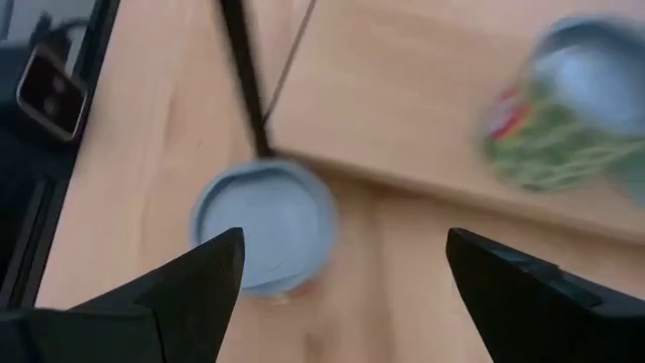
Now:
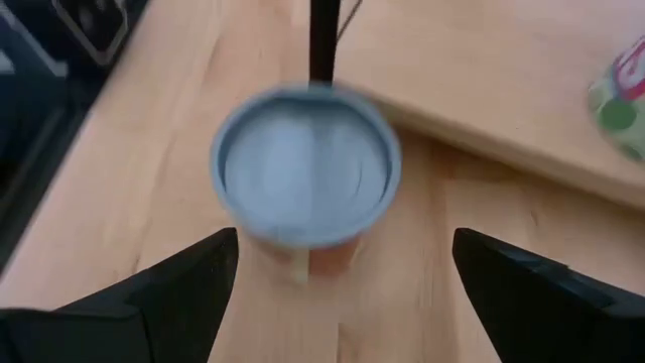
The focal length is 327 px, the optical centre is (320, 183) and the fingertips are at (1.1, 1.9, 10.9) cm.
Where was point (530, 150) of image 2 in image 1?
[432, 186]
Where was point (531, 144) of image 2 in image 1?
[434, 180]
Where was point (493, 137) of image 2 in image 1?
[403, 179]
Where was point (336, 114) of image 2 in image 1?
[280, 180]
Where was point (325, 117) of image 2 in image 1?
[272, 183]
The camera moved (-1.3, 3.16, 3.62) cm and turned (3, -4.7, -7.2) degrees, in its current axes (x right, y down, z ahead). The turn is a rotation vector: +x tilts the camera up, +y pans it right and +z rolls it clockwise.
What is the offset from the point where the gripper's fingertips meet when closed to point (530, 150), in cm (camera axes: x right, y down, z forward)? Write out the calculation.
Same point in image 1: (432, 186)
Lens distortion: small
With the camera's turn undone = (432, 186) rotated by (-3, 4.7, 7.2) degrees = (461, 220)
Parallax in y = 220 - 150 = 70 px
Pixels from centre = 220 - 183 = 37 px
Depth = (focal length · move down - pixels from centre · move ahead) / parallax = (327 · 3.16 - 37 · 3.62) / 70 = (1033.32 - 133.94) / 70 = 899.38 / 70 = 12.8 cm
Right of the camera = (x - centre x) · depth / focal length = (530 - 320) · 12.8 / 327 = 8.2 cm
Down from the camera = (y - centre y) · depth / focal length = (150 - 183) · 12.8 / 327 = -1.3 cm
Offset = (right, down, depth) - fingertips = (8.2, -1.3, 12.8) - (1.1, 1.9, 10.9) = (7.1, -3.2, 1.9) cm
Between the fingers? no
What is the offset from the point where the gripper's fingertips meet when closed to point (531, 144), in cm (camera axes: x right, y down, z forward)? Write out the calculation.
Same point in image 1: (434, 180)
Lens distortion: small
With the camera's turn undone = (434, 180) rotated by (-3, 4.7, 7.2) degrees = (464, 214)
Parallax in y = 214 - 144 = 70 px
Pixels from centre = 214 - 183 = 31 px
Depth = (focal length · move down - pixels from centre · move ahead) / parallax = (327 · 3.16 - 31 · 3.62) / 70 = (1033.32 - 112.22) / 70 = 921.1 / 70 = 13.2 cm
Right of the camera ≈ 8.7 cm
Down from the camera ≈ -1.6 cm
Offset = (right, down, depth) - fingertips = (8.7, -1.6, 13.2) - (1.1, 1.9, 10.9) = (7.6, -3.5, 2.3) cm
Between the fingers? no
